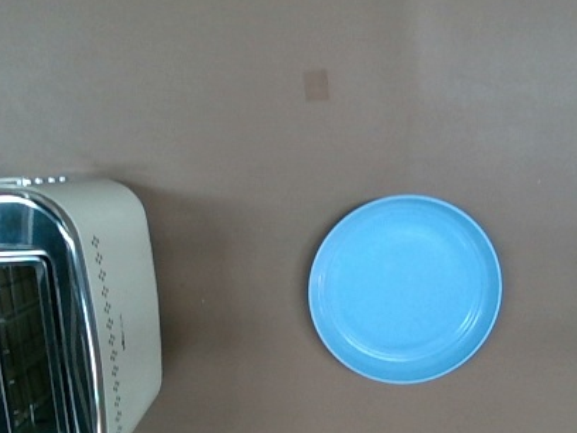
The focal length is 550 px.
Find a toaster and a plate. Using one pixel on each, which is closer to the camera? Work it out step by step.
Toaster: at (47, 253), depth ≈ 38.5 cm
Plate: at (405, 275), depth ≈ 57.6 cm
Comparison: 38.5 < 57.6
Closer: toaster
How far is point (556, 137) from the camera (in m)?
0.558
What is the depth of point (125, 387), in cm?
45.8
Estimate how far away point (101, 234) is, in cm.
43.2
